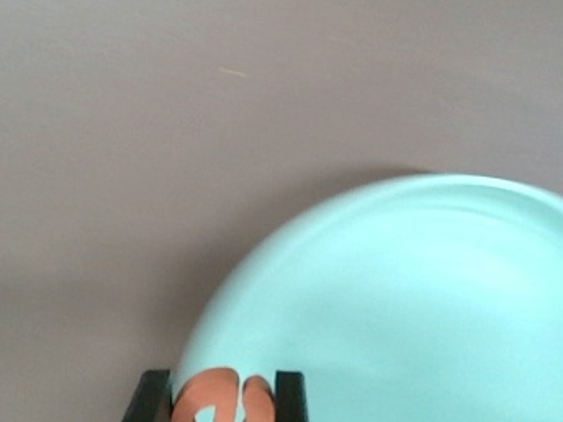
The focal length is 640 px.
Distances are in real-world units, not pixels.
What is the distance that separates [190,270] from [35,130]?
0.080 metres

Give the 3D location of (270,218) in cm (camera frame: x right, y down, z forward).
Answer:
(-0.4, 0.3, 25.1)

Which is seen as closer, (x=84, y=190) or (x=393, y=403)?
(x=84, y=190)

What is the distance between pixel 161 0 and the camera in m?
0.234

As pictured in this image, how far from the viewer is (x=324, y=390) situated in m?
0.258

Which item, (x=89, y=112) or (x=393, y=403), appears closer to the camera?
(x=89, y=112)

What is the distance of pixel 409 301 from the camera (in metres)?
0.256

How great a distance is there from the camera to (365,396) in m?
0.261

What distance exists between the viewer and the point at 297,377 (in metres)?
0.156

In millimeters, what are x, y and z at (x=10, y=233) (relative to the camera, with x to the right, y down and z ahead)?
(-104, 8, 240)

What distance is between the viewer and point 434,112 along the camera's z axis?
25.3 cm

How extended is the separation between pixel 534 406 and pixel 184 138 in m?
0.183

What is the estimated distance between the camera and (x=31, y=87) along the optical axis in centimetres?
23.3

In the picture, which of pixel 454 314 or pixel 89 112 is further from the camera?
pixel 454 314

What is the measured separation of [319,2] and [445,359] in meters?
0.152

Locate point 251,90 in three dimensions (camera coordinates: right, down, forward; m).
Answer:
(-0.012, -0.047, 0.243)

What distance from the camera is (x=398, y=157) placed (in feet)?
0.834

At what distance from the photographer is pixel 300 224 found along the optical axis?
9.22 inches

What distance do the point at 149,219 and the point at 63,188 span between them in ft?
0.114

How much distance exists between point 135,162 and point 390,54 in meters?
0.108

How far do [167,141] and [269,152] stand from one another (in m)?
0.039
